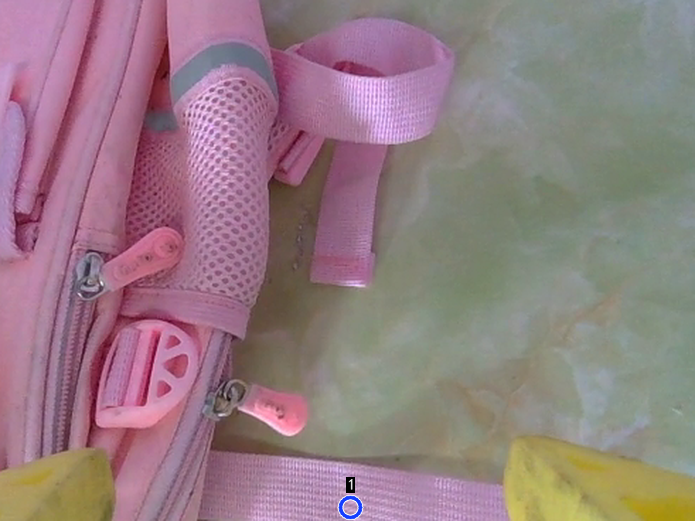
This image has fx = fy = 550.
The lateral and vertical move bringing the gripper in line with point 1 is 1.7 centimetres right and 9.0 centimetres down.
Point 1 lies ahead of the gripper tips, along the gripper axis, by 6.9 centimetres.
